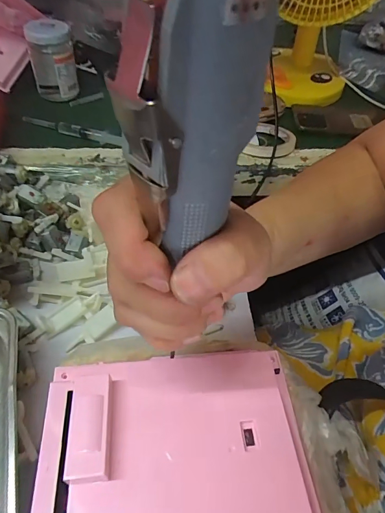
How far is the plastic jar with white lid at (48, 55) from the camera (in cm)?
54.2
